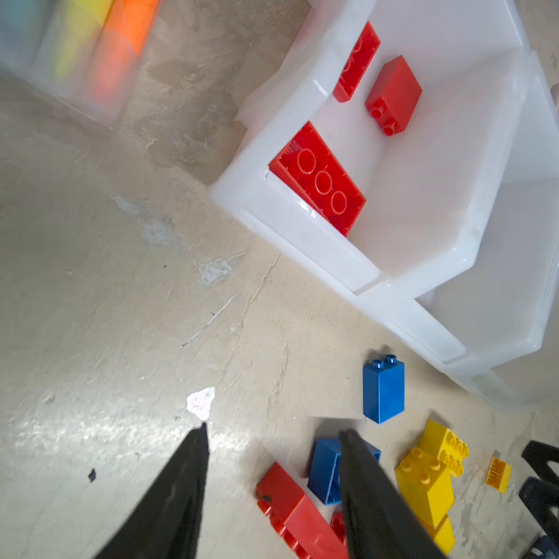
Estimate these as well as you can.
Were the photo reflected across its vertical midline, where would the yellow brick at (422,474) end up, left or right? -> left
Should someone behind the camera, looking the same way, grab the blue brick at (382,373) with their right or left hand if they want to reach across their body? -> left
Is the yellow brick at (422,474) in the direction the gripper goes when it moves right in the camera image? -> yes
